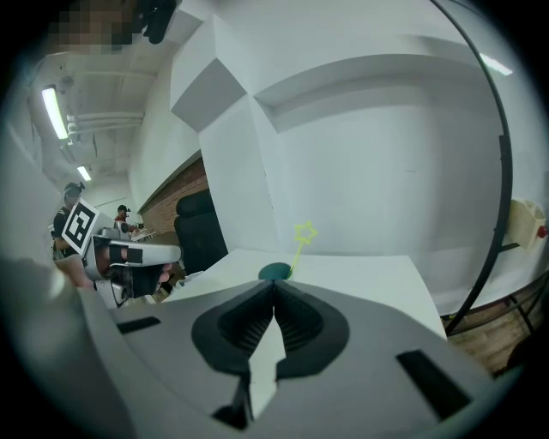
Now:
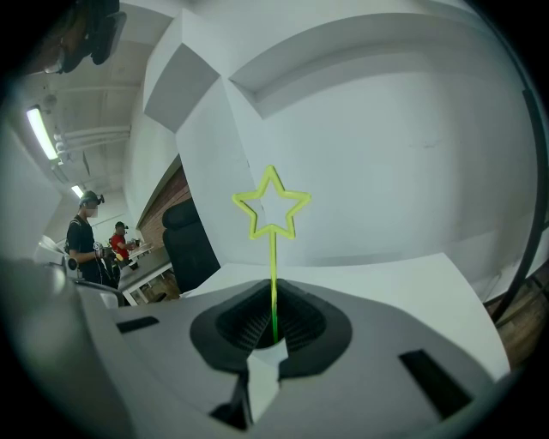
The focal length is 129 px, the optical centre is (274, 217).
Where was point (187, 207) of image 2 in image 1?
[201, 198]
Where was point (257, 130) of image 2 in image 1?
[273, 144]
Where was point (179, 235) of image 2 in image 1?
[191, 222]
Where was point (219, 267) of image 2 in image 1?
[226, 252]
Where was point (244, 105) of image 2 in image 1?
[264, 121]
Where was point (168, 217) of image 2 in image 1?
[181, 206]
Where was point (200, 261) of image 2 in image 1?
[209, 247]
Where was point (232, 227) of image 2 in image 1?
[245, 220]
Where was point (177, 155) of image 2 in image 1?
[198, 151]
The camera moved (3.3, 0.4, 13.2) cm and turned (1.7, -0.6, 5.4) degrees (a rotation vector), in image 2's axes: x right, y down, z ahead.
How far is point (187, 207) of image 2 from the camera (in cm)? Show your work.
In image 1: (201, 198)
Lens distortion: too large to triangulate
Estimated depth ≈ 76.6 cm
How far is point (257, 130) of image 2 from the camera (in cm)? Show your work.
In image 1: (273, 144)
Lens distortion: too large to triangulate
Estimated depth ≈ 43.3 cm
